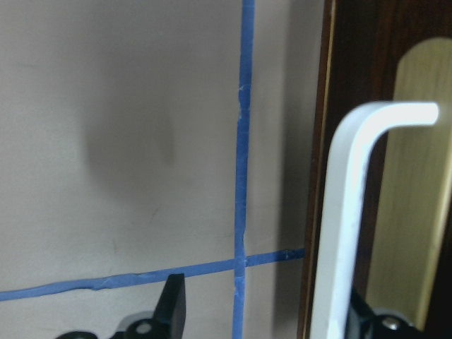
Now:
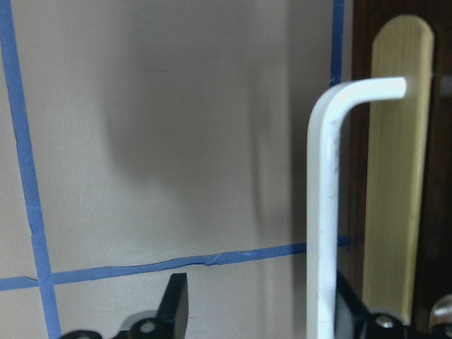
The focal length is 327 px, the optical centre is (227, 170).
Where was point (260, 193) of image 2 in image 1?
[159, 209]
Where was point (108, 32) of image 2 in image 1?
out of view
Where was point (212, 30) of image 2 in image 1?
[98, 22]
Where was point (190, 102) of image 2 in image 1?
[71, 103]
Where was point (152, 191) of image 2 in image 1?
[23, 205]
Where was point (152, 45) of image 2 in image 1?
[21, 34]
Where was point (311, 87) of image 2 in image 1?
[217, 94]
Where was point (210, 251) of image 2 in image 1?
[98, 273]
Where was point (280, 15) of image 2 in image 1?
[180, 12]
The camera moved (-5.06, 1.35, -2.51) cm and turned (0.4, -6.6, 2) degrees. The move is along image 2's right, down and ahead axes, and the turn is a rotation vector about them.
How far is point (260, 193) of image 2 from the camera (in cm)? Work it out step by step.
In image 1: (159, 209)
Lens distortion: small
Without the rotation = (159, 209) rotated by (-0.4, 6.6, -2) degrees = (199, 212)
Parallax in x = 199 - 260 = -61 px
Pixels from centre = 199 - 227 = -28 px
Depth = (focal length * move right - pixels from centre * move ahead) / parallax = (327 * (-5.06) - (-28) * (-2.51)) / (-61) = (-1654.62 - 70.28) / (-61) = -1724.9 / (-61) = 28.3 cm
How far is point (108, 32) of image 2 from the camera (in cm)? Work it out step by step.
In image 1: out of view, so can't triangulate
Depth by eye ~ 23.1 cm
